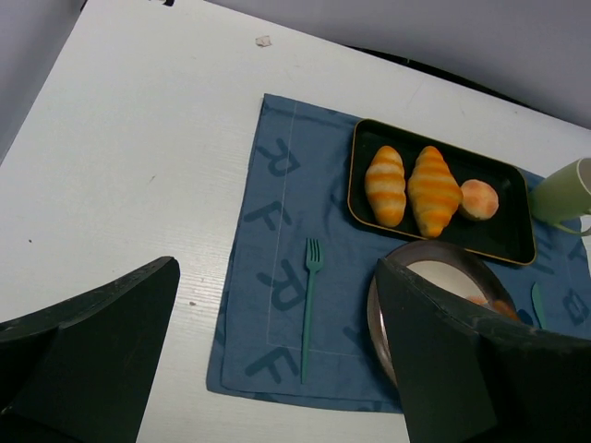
**Question:** Report the depth value at the teal plastic fork. (in cm) Roughly is fine.
**Answer:** 45

**Question:** left or right of the jaws: the teal plastic fork
**Answer:** right

